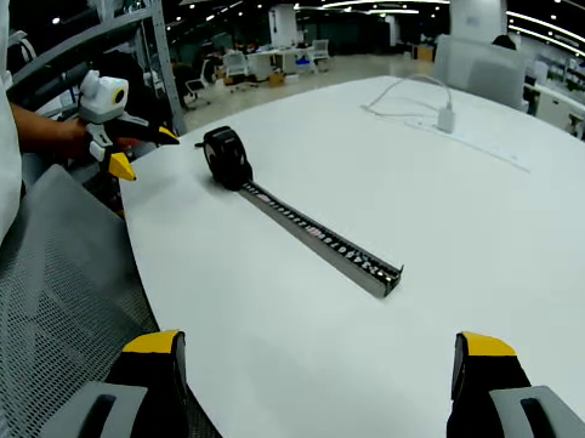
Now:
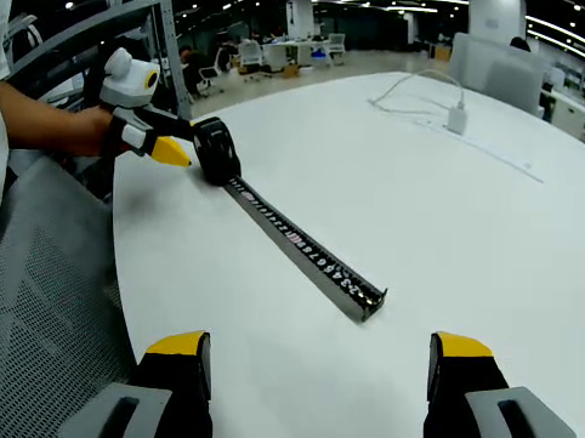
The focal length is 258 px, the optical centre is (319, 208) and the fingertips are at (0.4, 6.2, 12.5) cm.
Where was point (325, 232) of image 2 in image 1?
[341, 224]
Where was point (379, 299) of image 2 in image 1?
[397, 275]
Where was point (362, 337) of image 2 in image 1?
[383, 312]
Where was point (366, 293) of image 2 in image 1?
[385, 271]
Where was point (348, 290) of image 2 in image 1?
[369, 271]
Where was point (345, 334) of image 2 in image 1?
[366, 310]
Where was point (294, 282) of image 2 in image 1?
[314, 270]
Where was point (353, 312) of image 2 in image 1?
[375, 289]
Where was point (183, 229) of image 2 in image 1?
[202, 231]
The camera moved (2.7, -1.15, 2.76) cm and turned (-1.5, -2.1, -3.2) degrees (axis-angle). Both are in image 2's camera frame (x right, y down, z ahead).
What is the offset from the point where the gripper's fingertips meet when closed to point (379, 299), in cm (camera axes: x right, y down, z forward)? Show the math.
Match in image 1: (397, 275)
Lens distortion: small
With the camera's turn undone = (397, 275) rotated by (1.5, 2.1, 3.2) degrees = (403, 273)
Disparity in y = 273 - 299 = -26 px
Pixels from centre = 273 - 208 = 65 px
Depth = (focal length * move down - pixels from centre * move ahead) / disparity = (258 * (-1.15) - 65 * 2.76) / (-26) = (-296.7 - 179.4) / (-26) = -476.1 / (-26) = 18.3 cm
Right of the camera: about 4.5 cm
Down from the camera: about 6.9 cm
From the fingertips = (right, down, depth) - fingertips = (4.5, 6.9, 18.3) - (0.4, 6.2, 12.5) = (4.1, 0.7, 5.8) cm
Is that point where the fingertips would close? no
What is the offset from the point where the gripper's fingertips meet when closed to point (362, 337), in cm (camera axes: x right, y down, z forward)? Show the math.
Match in image 1: (383, 312)
Lens distortion: too large to triangulate
Depth by eye: about 17.0 cm
Right of the camera: about 3.1 cm
Down from the camera: about 9.5 cm
From the fingertips = (right, down, depth) - fingertips = (3.1, 9.5, 17.0) - (0.4, 6.2, 12.5) = (2.7, 3.3, 4.5) cm
Is that point where the fingertips would close? no
